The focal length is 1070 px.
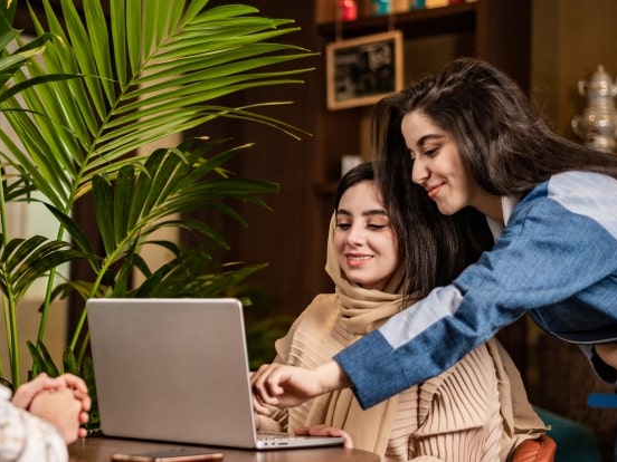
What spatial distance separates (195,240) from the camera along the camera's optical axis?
478 cm

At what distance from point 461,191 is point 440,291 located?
0.37m

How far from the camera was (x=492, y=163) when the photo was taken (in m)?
1.98

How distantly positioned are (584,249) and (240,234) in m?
3.02

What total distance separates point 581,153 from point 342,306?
27.3 inches

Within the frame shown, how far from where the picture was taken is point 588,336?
194 cm

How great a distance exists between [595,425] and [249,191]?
7.34 ft

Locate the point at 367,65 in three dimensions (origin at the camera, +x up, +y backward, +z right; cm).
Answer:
(66, -426, 23)

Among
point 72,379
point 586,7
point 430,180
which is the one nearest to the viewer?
point 72,379

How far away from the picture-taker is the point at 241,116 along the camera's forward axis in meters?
2.35

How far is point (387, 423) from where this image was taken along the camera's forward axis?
7.16 feet

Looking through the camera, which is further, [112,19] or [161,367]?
[112,19]

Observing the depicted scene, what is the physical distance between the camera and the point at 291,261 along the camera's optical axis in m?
4.49

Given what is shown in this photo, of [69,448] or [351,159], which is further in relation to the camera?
[351,159]

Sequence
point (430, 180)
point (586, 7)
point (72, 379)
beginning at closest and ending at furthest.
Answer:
point (72, 379) → point (430, 180) → point (586, 7)

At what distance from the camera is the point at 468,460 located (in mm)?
2198

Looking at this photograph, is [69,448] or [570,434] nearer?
[69,448]

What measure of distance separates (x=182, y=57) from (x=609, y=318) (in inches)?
41.4

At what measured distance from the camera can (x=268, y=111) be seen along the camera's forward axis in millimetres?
4572

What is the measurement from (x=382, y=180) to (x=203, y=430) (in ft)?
2.74

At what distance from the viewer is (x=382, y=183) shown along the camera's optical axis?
7.70 feet

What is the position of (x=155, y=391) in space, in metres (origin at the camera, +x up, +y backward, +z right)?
(-0.26, -1.75, -0.25)

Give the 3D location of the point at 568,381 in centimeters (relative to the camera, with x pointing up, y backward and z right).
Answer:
(-57, -405, 98)
